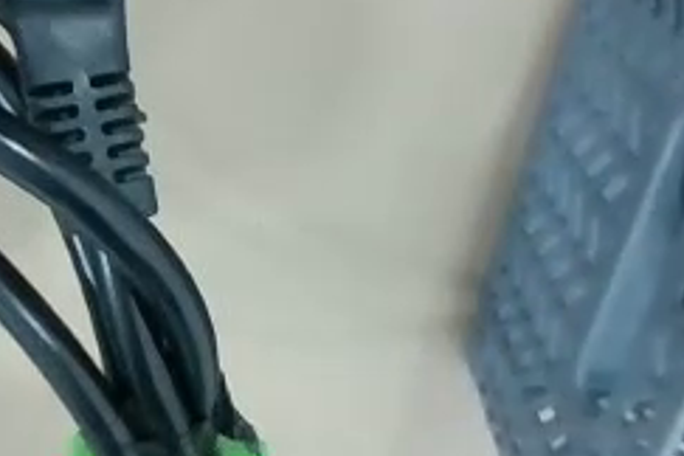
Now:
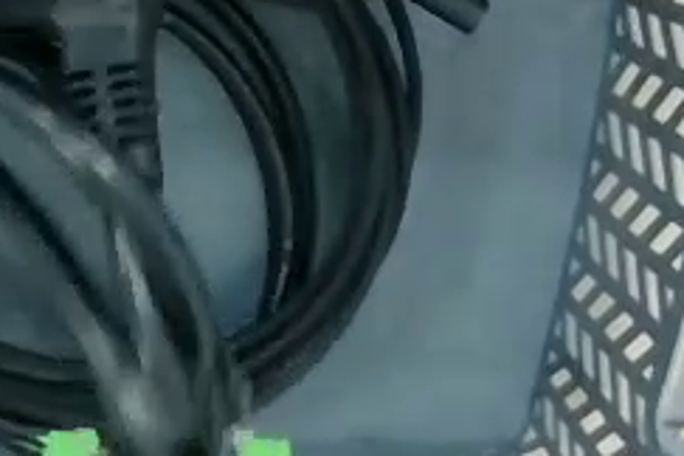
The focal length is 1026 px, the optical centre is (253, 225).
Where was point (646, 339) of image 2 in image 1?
out of view
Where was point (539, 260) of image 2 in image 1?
out of view
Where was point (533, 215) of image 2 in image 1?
out of view
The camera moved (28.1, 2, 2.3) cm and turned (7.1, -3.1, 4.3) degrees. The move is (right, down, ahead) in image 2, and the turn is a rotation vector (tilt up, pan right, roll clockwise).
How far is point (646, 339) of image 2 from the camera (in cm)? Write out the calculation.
Same point in image 1: out of view, so can't triangulate
Estimated depth ~ 27.0 cm
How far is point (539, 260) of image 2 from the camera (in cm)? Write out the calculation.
Same point in image 1: out of view, so can't triangulate
Estimated depth ~ 31.7 cm
